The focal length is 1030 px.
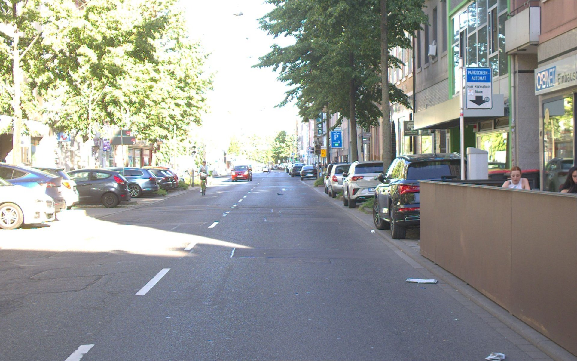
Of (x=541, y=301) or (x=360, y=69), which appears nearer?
(x=541, y=301)

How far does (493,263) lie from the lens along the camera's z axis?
11430 millimetres

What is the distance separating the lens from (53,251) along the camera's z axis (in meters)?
18.1

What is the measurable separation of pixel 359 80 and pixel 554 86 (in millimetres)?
18959

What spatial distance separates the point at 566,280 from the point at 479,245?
387 cm

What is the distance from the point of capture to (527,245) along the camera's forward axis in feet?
32.6

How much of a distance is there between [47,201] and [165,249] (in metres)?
8.34

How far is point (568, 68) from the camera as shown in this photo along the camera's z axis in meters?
23.3

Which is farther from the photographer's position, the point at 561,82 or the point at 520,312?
the point at 561,82

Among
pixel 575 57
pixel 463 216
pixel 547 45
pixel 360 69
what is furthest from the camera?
pixel 360 69

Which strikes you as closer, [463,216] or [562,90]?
[463,216]

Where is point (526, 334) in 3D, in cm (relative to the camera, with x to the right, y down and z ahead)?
(216, 142, 931)

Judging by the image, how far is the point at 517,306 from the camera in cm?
1034

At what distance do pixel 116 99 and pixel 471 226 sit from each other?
31.4m

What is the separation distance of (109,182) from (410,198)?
20991mm

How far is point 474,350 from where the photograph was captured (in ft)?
28.1

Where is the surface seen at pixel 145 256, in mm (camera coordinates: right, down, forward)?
(-2257, 1269, 16502)

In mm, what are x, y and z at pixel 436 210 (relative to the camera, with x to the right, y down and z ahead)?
(2335, 522, 16027)

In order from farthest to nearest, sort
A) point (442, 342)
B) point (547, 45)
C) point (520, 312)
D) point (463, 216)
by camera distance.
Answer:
1. point (547, 45)
2. point (463, 216)
3. point (520, 312)
4. point (442, 342)

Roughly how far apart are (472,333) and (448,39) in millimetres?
32992

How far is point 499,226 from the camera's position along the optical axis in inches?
442

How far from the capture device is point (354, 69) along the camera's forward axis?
40.2 metres

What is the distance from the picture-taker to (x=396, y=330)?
31.0ft
